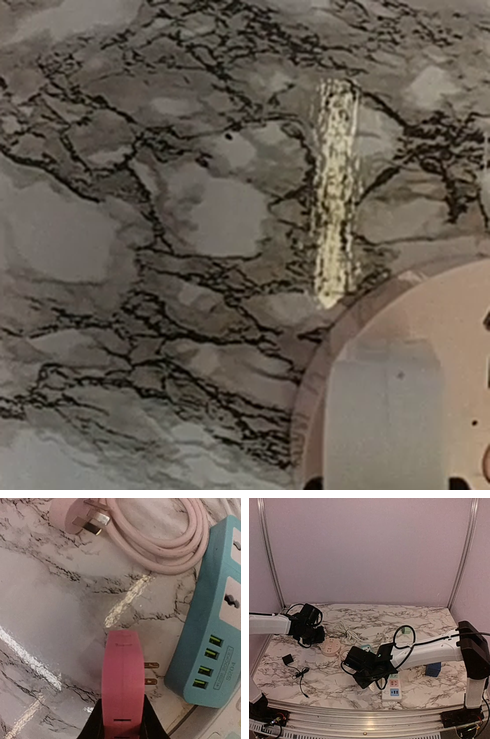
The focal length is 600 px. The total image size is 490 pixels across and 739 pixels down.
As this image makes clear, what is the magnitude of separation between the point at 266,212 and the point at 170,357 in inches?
1.82

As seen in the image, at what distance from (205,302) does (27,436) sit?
0.064 metres

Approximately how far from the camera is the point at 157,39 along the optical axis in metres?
0.160

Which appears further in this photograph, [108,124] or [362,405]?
[108,124]

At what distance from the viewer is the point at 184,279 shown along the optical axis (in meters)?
0.157

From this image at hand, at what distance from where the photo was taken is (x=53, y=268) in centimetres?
15.7

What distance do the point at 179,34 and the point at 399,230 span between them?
0.270 ft

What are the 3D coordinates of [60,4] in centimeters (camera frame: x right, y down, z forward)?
(-5.7, -6.8, 16.0)

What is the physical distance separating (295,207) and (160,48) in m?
0.058

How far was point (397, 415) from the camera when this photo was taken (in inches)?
2.98

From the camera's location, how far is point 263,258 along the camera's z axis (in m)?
0.157

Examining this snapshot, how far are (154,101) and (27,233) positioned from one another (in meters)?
0.050

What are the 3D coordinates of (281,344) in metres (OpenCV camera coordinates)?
(0.009, 0.026, 0.156)

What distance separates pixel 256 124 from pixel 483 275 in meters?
0.072

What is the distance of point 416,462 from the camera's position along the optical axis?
0.072 metres

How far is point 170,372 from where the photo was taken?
6.14 inches

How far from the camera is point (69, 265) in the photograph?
157mm

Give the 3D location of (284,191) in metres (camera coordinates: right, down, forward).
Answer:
(0.011, -0.014, 0.158)

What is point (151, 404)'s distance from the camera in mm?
155

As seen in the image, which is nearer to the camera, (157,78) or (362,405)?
(362,405)
